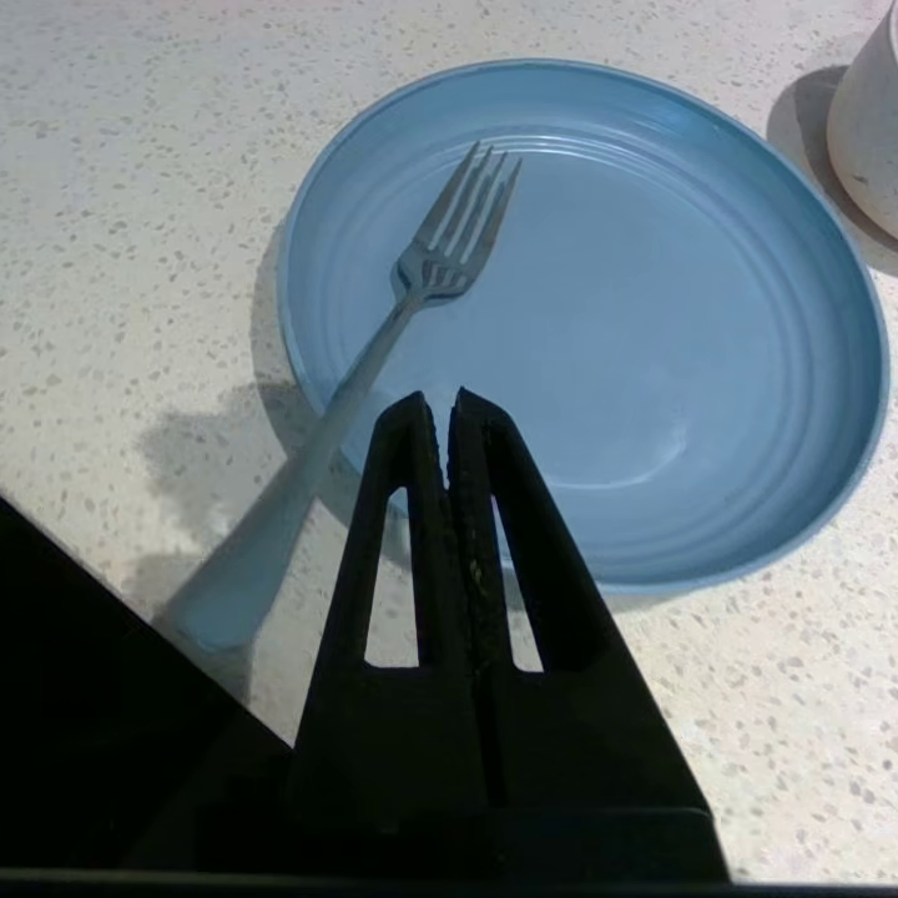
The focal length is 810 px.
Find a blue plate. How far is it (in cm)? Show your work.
Pixel: (664, 326)
Endpoints: (308, 175), (871, 453)
Size in pixels = sqrt((871 - 308)**2 + (453 - 175)**2) = 628 px
Physical size ~ 19.5 cm
Depth = focal length * physical size / size in pixels = 810 * 19.5 / 628 = 25.2 cm
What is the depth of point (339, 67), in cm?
31.7
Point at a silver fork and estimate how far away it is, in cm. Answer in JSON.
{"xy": [220, 603], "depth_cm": 22.8}
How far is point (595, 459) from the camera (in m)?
0.255
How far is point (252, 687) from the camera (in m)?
0.221
